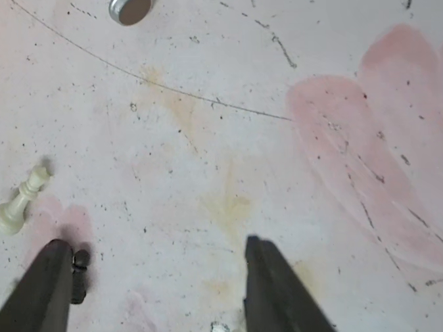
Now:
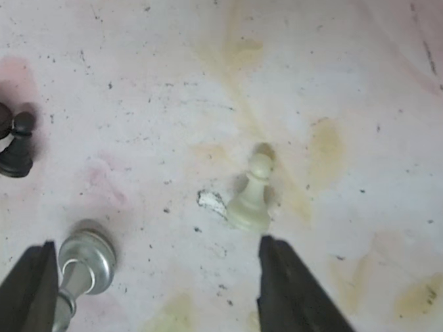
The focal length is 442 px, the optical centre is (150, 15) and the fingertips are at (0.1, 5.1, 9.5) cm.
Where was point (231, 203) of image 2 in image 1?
out of view
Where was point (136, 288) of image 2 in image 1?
out of view
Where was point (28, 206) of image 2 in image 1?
out of view
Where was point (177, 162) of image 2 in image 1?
[194, 296]
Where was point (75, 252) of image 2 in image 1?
out of view
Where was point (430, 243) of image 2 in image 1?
out of view
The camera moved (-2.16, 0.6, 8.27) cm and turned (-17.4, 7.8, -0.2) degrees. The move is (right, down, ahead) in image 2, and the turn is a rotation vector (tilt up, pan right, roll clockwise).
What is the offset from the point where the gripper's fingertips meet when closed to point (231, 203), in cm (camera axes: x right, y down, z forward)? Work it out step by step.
Same point in image 1: out of view, so can't triangulate
Depth ≈ 16.7 cm
Right of the camera ≈ 3.1 cm
Down from the camera ≈ 6.6 cm
Offset = (right, down, depth) − fingertips = (3.1, 6.6, 16.7) − (0.1, 5.1, 9.5) = (3.0, 1.5, 7.2) cm
Would the fingertips close on that exact spot? no
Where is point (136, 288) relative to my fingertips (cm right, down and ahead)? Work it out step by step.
Same point in image 1: out of view, so can't triangulate
Depth ≈ 19.1 cm
Right of the camera ≈ -0.6 cm
Down from the camera ≈ 11.0 cm
Offset = (right, down, depth) − fingertips = (-0.6, 11.0, 19.1) − (0.1, 5.1, 9.5) = (-0.7, 5.9, 9.6) cm
Would the fingertips close on that exact spot? no
